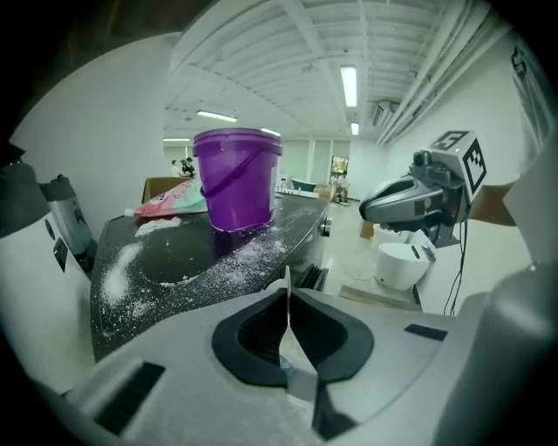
please estimate depth for the surface at [302, 110]
Measure in meters. -> About 2.83 metres from the camera.
Could you tell me how far apart the pink detergent bag at pixel [171, 199] and the purple bucket at pixel [237, 179] really are? Measure in meters. -> Around 0.23 metres, point to point.
How long would a straight line from the surface at [302, 110] to the surface at [385, 146] be? Measure in meters. -> I get 3.32 metres.
